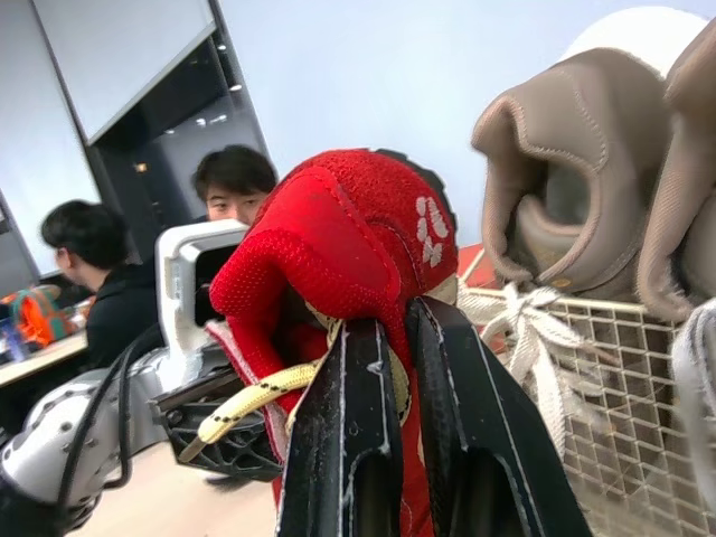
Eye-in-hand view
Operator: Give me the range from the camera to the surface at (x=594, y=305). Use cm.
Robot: 19.6 cm, roughly.
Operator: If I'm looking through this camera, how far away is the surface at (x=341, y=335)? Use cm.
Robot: It's about 8.1 cm away.
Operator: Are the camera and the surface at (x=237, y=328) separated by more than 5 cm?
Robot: Yes.
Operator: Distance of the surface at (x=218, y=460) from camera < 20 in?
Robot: Yes.
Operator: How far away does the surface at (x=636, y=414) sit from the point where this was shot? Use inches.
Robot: 8.1 in or so.
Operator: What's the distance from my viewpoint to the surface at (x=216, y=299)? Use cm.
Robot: It's roughly 9.7 cm from the lens.
